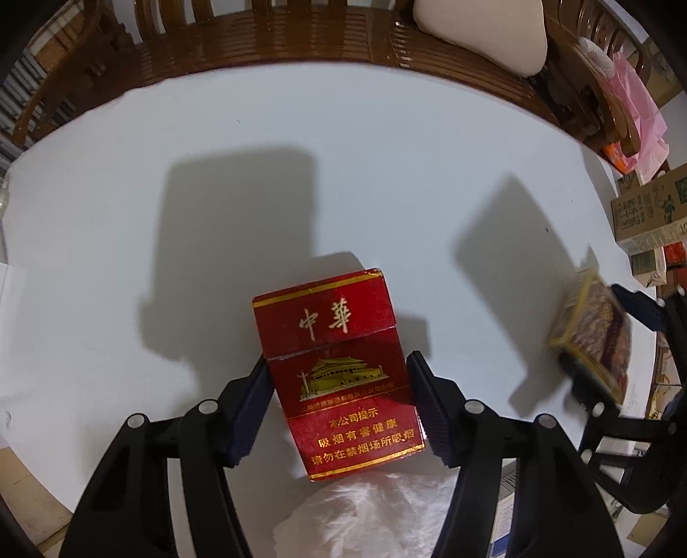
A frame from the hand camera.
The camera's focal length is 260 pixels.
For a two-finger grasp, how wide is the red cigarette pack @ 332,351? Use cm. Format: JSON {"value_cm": 5.2}
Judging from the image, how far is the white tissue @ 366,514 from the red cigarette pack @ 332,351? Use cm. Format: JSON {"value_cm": 10.3}
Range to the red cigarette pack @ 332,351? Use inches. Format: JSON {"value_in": 3.9}
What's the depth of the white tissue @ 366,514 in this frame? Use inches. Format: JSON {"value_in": 4.2}
